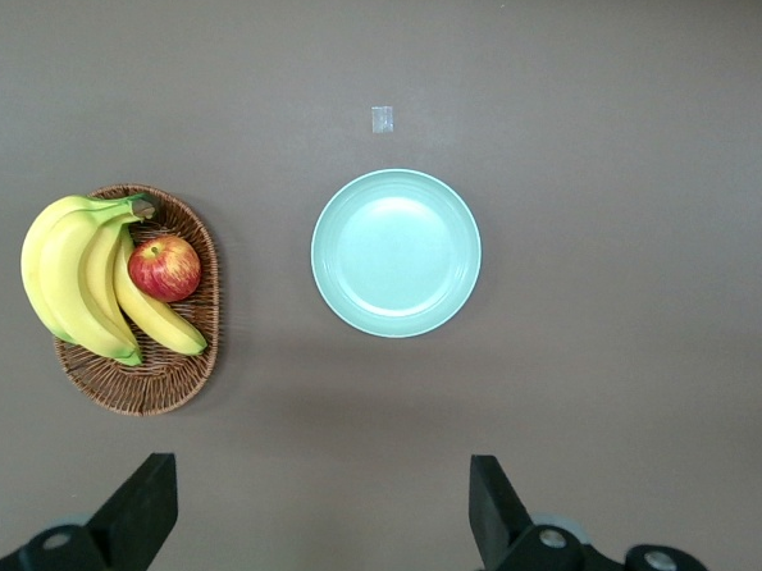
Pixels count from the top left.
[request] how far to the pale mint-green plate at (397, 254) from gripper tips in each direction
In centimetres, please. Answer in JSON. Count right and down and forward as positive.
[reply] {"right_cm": 5.9, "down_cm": -5.3, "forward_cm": 44.1}
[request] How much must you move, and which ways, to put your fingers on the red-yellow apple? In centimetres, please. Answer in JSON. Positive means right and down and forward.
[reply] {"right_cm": -20.4, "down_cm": -3.8, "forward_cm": 38.9}
